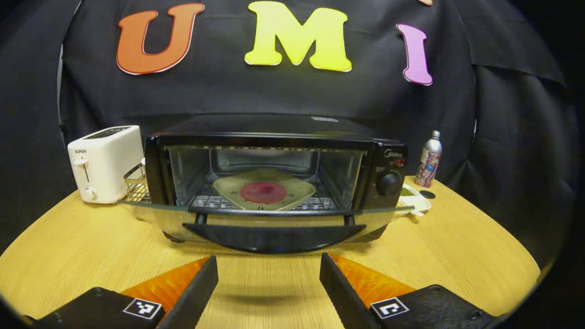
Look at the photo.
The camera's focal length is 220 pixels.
(1) Distance of pixel (364, 79) from the lens? A rough figure will do. Use a full sentence.
Solution: From the lens, pixel (364, 79) is about 604 mm away.
(2) From the camera, how far is pixel (362, 164)? A rough figure will do. Use a full sentence.
Solution: Pixel (362, 164) sits 244 mm from the camera.
(3) Pixel (166, 122) farther than pixel (232, 276) by? A rough figure will do. Use a full sentence.
Solution: With pixel (232, 276) set to zero depth, pixel (166, 122) sits at 297 mm.
(4) More than 45 mm between the camera and pixel (361, 302)?
Solution: yes
